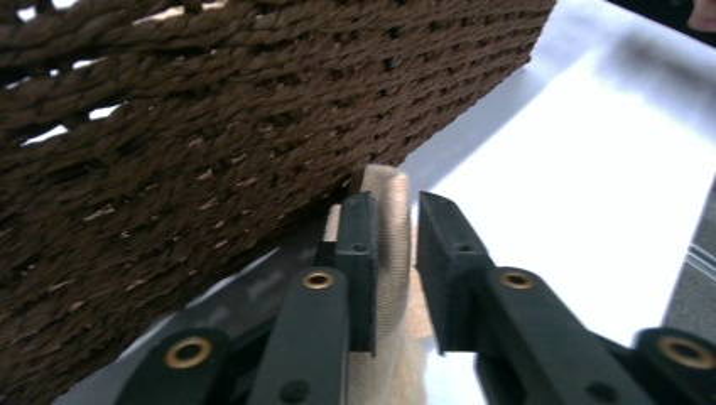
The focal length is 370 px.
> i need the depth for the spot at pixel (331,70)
~11.5 cm
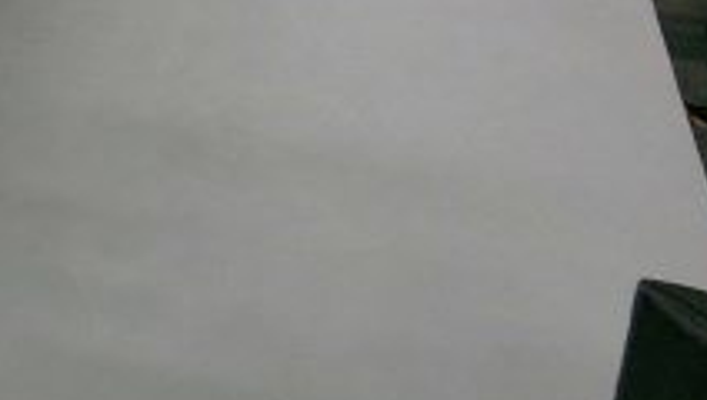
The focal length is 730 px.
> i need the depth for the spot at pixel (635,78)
~24.1 cm
